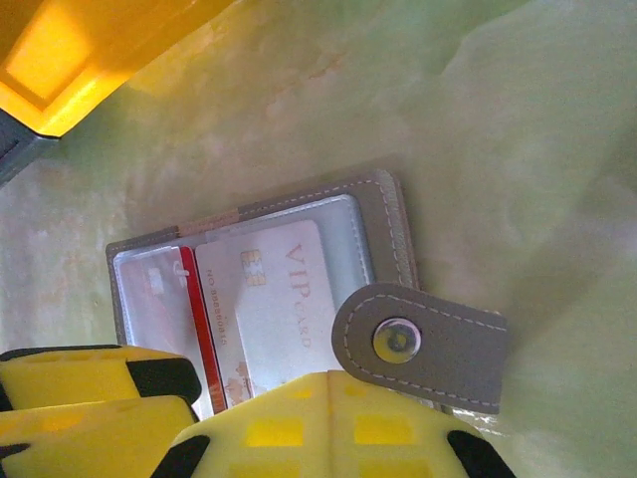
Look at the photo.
Need to know if the point at <33, 41> is further from the camera than the point at <12, 257>.
A. Yes B. No
-> B.
Say which is nearer to the lens: the point at <453, 137> or the point at <301, 280>.
A. the point at <301, 280> B. the point at <453, 137>
-> B.
Tell me the distance from the viewpoint to the card holder seen at <386, 214>.
A. 0.104 metres B. 0.228 metres
-> A.
checking depth order, the point at <573, 358> or the point at <208, 173> nearer the camera?
A. the point at <573, 358> B. the point at <208, 173>
-> A.
Depth estimate for the point at <516, 239>, please.
A. 0.087 metres B. 0.016 metres C. 0.050 metres D. 0.028 metres
-> A.
For the log: distance between the card holder seen at <386, 214> and the point at <453, 137>?
A. 0.041 metres B. 0.025 metres
-> B.
